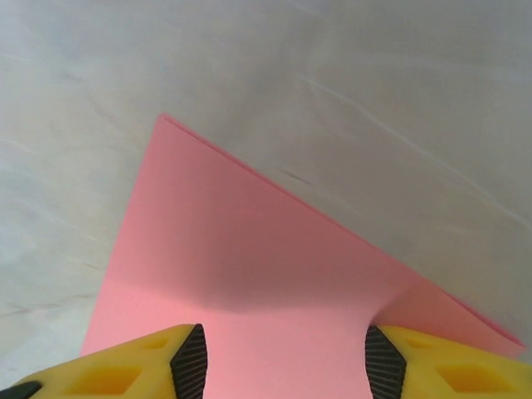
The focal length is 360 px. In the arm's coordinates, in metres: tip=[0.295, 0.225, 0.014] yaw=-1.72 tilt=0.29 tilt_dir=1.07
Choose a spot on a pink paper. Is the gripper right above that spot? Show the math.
Pink paper: pixel (218, 250)
Going straight down, the gripper lands at: (292, 329)
Offset right in the image ≈ -0.020 m
Offset up in the image ≈ 0.022 m
Image right, in the arm's axes = (cos(yaw), sin(yaw)) = (cos(-1.72), sin(-1.72)) = (-0.149, -0.989)
Image up, in the arm's axes = (-sin(yaw), cos(yaw)) = (0.989, -0.149)
Move = offset right × image right + offset up × image up = -0.020 × (-0.149, -0.989) + 0.022 × (0.989, -0.149) = (0.025, 0.017) m
New position = tip + move = (0.295, 0.225) + (0.025, 0.017) = (0.320, 0.242) m
Length of the move = √(0.025² + 0.017²) = 0.030 m
Lined up (within 0.02 m)? 0.030 ≥ 0.02, so no
